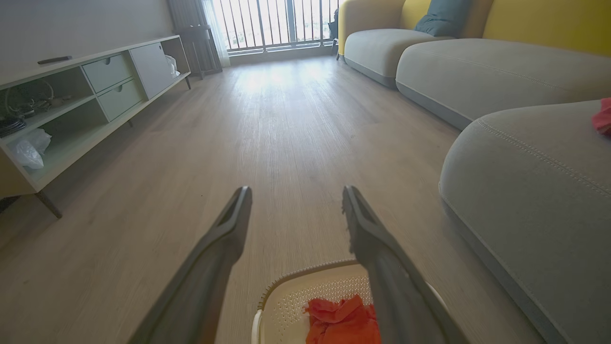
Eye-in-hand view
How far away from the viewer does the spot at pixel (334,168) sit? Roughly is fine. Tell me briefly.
Somewhere near 97 cm.
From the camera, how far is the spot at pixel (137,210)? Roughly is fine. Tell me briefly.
It's 87 cm away.
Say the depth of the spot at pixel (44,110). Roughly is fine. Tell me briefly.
Looks like 91 cm.
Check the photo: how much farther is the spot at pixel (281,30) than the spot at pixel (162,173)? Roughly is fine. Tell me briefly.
It's 218 cm farther away.
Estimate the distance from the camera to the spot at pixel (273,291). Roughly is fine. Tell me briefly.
About 42 cm from the camera.
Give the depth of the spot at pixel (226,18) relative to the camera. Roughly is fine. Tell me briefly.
It's about 307 cm away.
